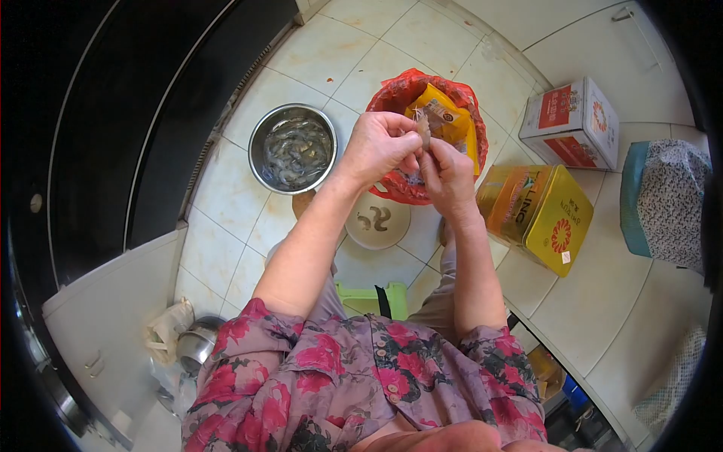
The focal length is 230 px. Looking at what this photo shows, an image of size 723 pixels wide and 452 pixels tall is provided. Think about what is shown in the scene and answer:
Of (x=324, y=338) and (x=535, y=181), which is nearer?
(x=324, y=338)

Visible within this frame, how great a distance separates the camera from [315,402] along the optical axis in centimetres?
18.8

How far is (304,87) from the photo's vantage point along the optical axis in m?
0.656

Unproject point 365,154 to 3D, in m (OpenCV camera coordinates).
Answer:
(0.001, -0.086, 0.235)

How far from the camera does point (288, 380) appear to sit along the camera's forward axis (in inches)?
7.60

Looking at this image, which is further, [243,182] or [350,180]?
[243,182]

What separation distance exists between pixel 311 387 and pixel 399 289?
0.625 meters

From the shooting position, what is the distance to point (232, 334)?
0.211 meters

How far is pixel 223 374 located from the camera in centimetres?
18.0

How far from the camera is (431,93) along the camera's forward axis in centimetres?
40.2

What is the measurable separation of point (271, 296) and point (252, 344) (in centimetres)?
7.2

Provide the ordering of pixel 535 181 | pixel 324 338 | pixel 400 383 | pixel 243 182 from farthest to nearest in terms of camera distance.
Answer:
pixel 243 182 → pixel 535 181 → pixel 324 338 → pixel 400 383

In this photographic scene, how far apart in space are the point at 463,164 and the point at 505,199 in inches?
17.57

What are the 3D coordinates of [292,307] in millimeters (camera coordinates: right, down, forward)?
(-95, 95, 283)

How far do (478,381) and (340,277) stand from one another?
2.185ft

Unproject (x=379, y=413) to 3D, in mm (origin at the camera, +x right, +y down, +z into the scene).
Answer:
(15, 191, 194)

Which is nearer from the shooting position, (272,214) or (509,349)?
(509,349)

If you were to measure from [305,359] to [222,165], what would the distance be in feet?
2.542

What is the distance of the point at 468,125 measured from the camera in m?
0.414

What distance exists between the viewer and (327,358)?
238mm

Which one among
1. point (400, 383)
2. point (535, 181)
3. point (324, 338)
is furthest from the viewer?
point (535, 181)

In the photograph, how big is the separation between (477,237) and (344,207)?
0.584ft

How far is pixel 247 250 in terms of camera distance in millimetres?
800
